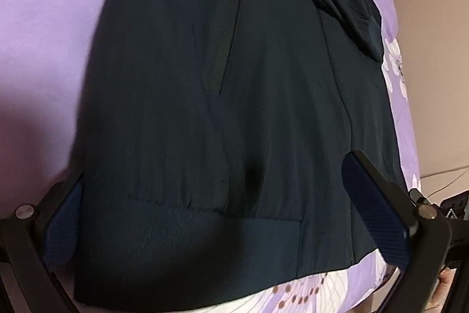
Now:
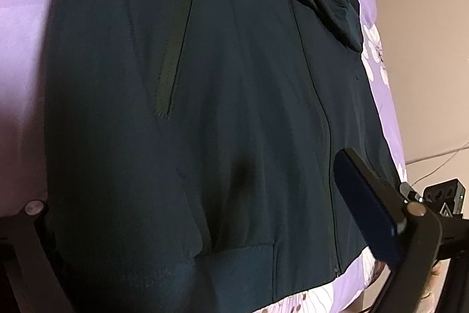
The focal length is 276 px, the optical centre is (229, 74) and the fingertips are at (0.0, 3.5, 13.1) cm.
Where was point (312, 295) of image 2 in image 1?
[329, 281]
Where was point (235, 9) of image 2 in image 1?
[272, 16]
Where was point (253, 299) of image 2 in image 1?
[281, 268]
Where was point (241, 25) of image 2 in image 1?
[277, 31]
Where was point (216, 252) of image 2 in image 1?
[254, 218]
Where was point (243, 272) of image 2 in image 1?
[275, 245]
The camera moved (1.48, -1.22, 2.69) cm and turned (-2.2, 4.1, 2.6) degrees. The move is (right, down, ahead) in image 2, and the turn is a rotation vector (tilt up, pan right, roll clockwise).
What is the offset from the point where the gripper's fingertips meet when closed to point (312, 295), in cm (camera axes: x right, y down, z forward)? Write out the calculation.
In image 1: (329, 281)
Lens distortion: too large to triangulate
Estimated depth ≈ 16.4 cm
Right of the camera ≈ 6.9 cm
Down from the camera ≈ 18.2 cm
From the fingertips = (right, down, depth) - fingertips = (6.9, 18.2, 16.4) - (0.0, 3.5, 13.1) = (6.9, 14.7, 3.3) cm
Would closing now pinch that exact spot? no
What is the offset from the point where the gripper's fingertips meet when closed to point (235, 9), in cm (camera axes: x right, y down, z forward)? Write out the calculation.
In image 1: (272, 16)
Lens distortion: too large to triangulate
Estimated depth ≈ 22.8 cm
Right of the camera = (x - centre x) * depth / focal length = (235 - 229) * 22.8 / 276 = 0.5 cm
Down from the camera = (y - centre y) * depth / focal length = (9 - 74) * 22.8 / 276 = -5.4 cm
From the fingertips = (right, down, depth) - fingertips = (0.5, -5.4, 22.8) - (0.0, 3.5, 13.1) = (0.5, -8.9, 9.7) cm
Would closing now pinch that exact spot? no
